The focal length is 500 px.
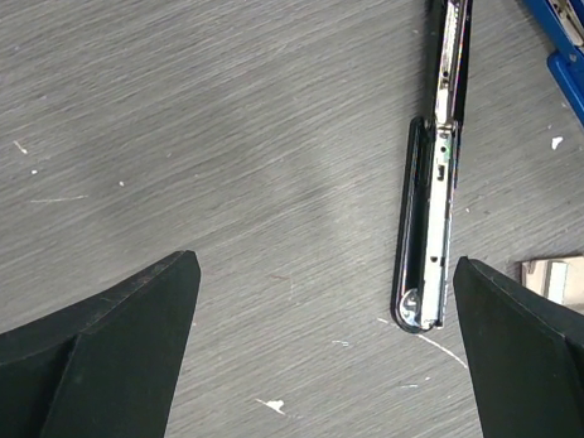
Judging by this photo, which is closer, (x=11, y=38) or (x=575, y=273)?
(x=11, y=38)

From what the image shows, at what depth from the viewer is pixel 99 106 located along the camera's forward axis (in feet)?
1.091

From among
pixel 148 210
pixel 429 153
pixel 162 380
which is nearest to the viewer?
pixel 162 380

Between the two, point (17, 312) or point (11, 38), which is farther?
point (17, 312)

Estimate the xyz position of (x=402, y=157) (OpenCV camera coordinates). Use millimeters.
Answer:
(79, -44, 343)

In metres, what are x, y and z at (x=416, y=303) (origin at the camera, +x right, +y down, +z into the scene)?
(0.088, 0.060, 0.344)

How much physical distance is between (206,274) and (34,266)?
113 mm

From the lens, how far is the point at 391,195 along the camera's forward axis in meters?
0.346

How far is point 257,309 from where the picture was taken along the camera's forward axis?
1.156ft

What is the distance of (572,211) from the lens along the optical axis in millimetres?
352

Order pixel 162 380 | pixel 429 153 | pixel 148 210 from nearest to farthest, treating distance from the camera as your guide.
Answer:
pixel 162 380 → pixel 429 153 → pixel 148 210

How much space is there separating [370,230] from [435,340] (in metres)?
0.097

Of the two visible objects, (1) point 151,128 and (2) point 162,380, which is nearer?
(2) point 162,380

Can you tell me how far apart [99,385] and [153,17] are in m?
0.292

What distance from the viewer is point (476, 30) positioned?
1.098 feet

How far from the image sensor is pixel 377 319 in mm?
356

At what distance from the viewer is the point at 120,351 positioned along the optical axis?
0.098 m

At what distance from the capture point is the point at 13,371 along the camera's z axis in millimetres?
67

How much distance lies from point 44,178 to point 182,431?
19.8 cm

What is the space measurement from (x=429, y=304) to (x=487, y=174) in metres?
0.104

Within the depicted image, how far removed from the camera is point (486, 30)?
1.098ft

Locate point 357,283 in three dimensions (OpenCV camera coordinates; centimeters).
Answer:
(4.7, 4.6, 35.3)

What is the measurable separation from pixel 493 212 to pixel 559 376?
0.293 meters
